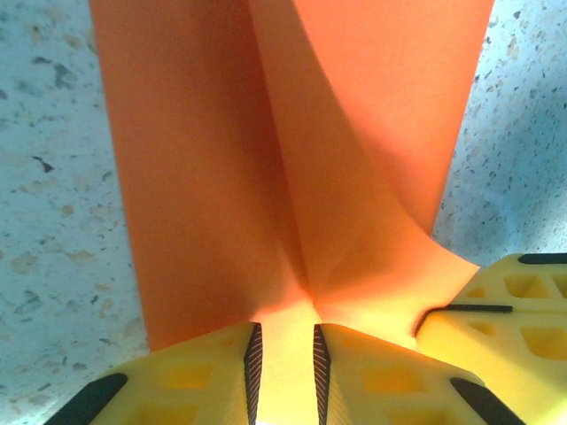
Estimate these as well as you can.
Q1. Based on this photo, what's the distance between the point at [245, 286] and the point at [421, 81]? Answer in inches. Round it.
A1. 3 in.

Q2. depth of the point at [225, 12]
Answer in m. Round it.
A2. 0.06 m.

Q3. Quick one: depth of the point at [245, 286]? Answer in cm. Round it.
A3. 9 cm.

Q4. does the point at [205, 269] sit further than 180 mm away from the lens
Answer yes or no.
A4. No.

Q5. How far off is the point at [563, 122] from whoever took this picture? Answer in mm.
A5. 143 mm.

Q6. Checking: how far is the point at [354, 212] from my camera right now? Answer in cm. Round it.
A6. 10 cm.

